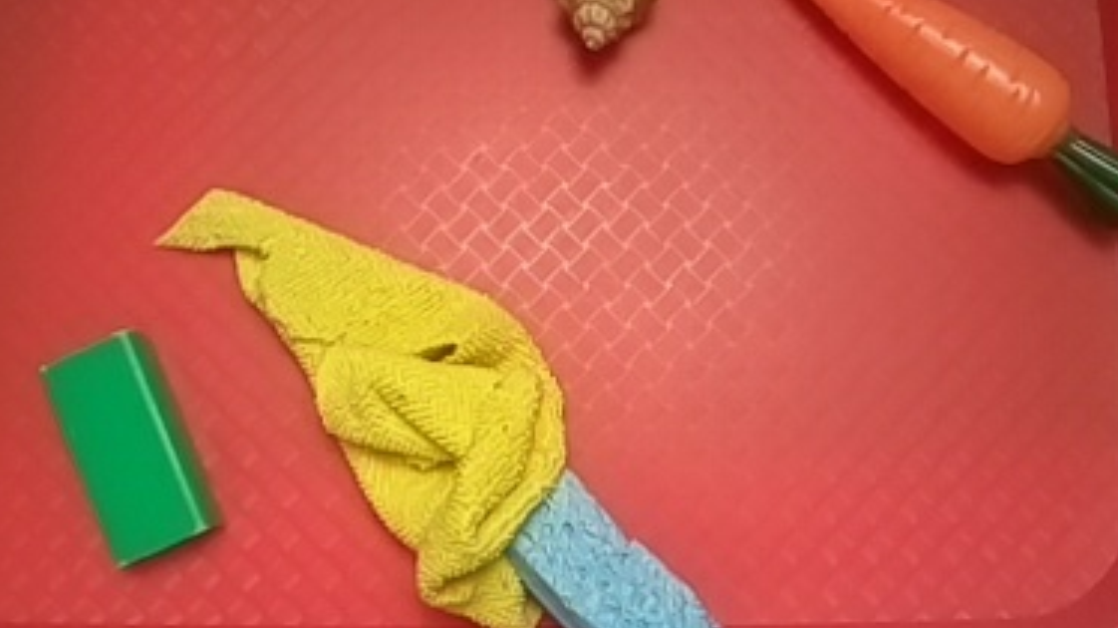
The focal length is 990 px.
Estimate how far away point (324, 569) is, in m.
0.278
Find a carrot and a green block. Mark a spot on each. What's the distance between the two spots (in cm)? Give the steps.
Carrot: pixel (937, 61), depth ≈ 26.8 cm
Green block: pixel (127, 453), depth ≈ 27.1 cm
Offset across the image ≈ 24.9 cm
Depth offset = 27.1 - 26.8 = 0.3 cm
Straight-line distance = sqrt(offset across the image^2 + depth offset^2) = sqrt(24.9^2 + 0.3^2) = 24.9 cm
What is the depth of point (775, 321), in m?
0.280
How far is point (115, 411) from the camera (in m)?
0.272
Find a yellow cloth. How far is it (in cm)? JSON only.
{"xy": [419, 390], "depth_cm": 26.2}
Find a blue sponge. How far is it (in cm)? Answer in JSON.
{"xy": [626, 602], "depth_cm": 25.4}
